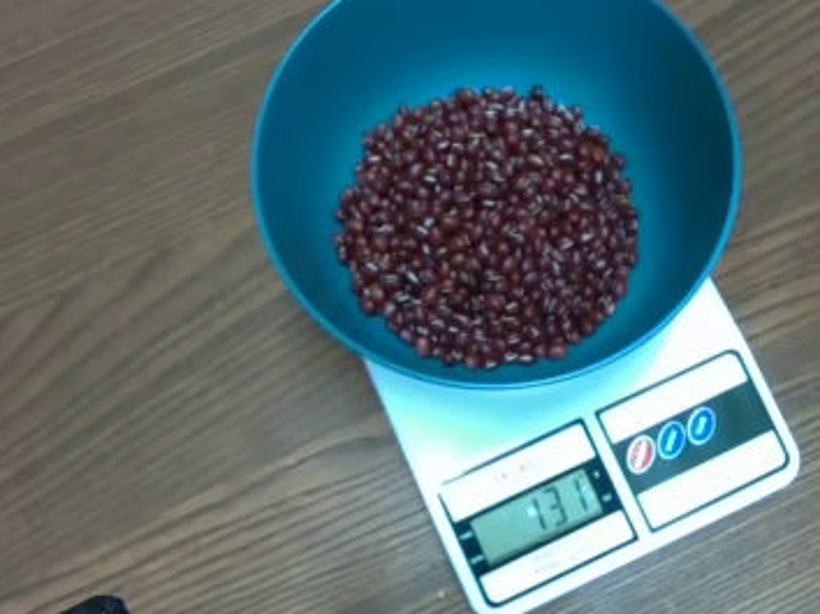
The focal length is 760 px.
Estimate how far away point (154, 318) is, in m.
0.354
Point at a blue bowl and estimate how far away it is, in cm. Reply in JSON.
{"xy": [462, 22], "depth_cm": 30.3}
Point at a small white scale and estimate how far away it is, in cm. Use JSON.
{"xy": [575, 469], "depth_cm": 31.7}
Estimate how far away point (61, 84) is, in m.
0.385
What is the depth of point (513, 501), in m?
0.315
